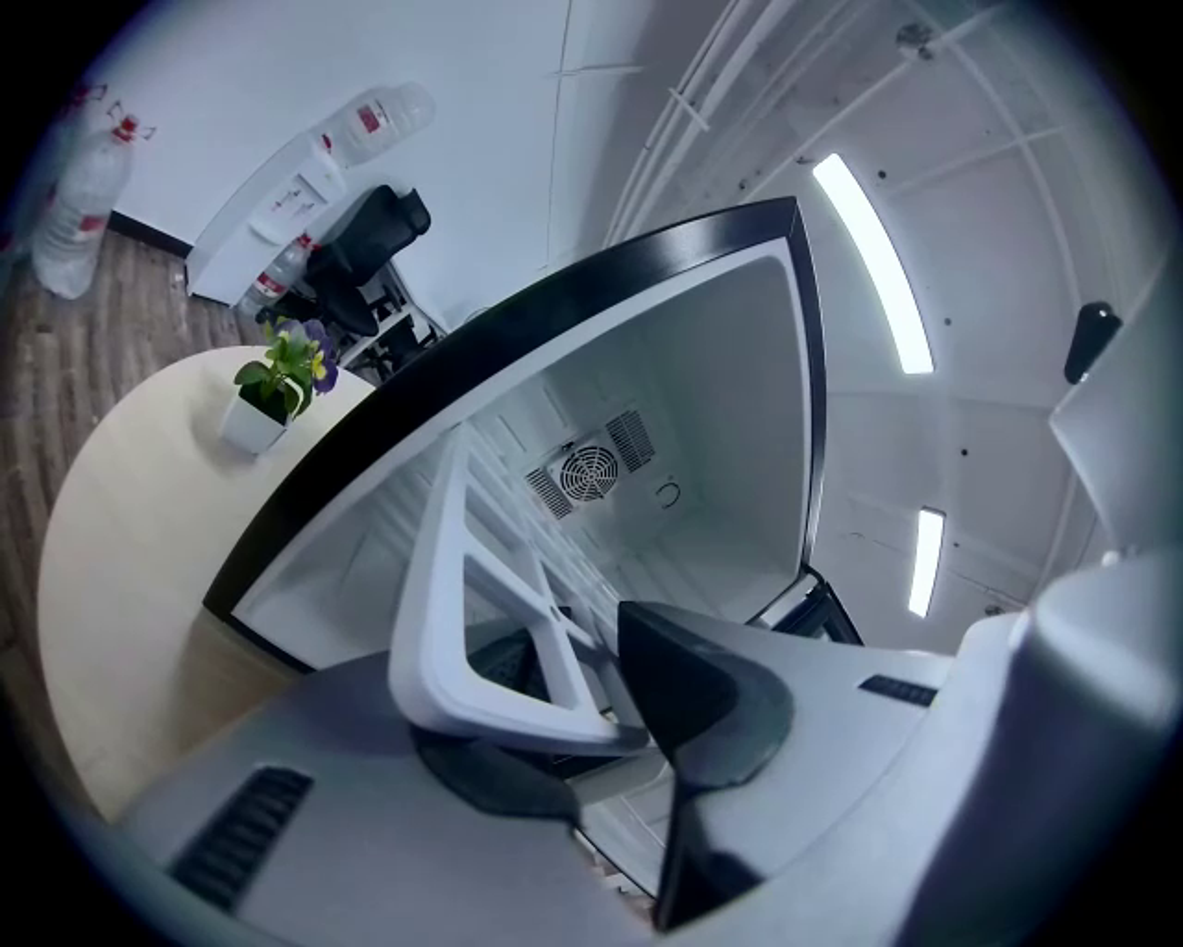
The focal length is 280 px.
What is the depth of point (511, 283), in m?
3.026
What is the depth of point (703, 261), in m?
0.106
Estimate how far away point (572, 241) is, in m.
2.862
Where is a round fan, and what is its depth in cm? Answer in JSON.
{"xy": [588, 472], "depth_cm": 36.6}
